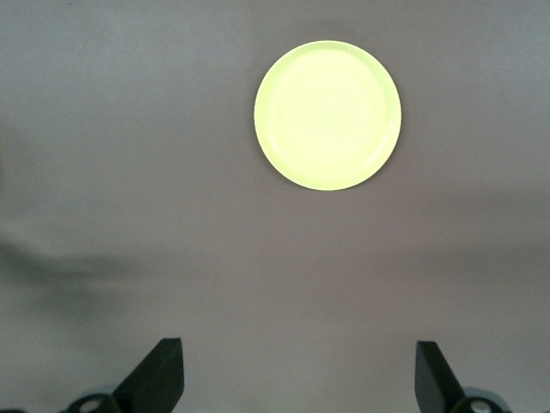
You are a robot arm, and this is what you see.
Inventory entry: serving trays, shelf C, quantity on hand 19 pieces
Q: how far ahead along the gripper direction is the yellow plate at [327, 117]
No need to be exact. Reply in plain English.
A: Something like 366 mm.
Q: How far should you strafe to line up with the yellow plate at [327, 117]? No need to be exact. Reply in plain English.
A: It's 12 mm right.
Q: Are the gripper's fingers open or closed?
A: The gripper's fingers are open, with a wide gap between them.
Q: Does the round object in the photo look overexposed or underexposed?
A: Overexposed.
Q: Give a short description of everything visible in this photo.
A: A round, pale yellow-green plate lies on a plain grey surface. Two dark gripper fingers reach in from the bottom edge, and soft shadows fall across the surface.
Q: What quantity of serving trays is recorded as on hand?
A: The entry records 19 pieces on hand.
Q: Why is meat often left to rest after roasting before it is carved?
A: Resting helps the meat keep its juices when it is cut.
